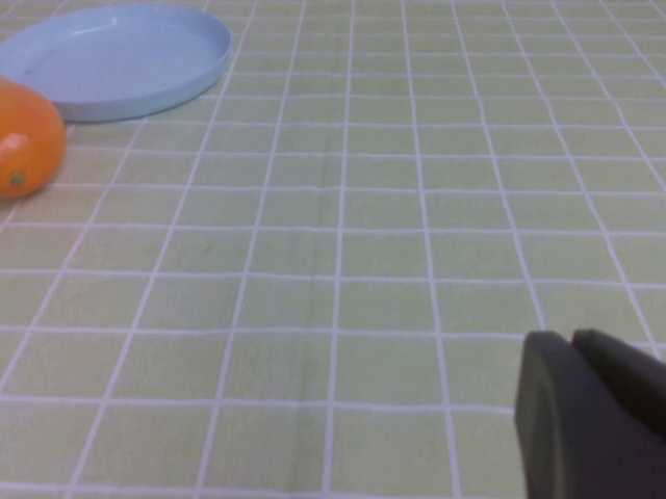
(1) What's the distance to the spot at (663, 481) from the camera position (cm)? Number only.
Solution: 7.2
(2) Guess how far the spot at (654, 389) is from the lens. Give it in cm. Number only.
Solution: 9.3
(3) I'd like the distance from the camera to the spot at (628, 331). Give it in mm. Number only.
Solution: 280
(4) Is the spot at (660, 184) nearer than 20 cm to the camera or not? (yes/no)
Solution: no
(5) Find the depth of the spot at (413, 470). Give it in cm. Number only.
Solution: 23.1
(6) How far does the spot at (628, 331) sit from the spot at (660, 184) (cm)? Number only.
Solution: 12.3
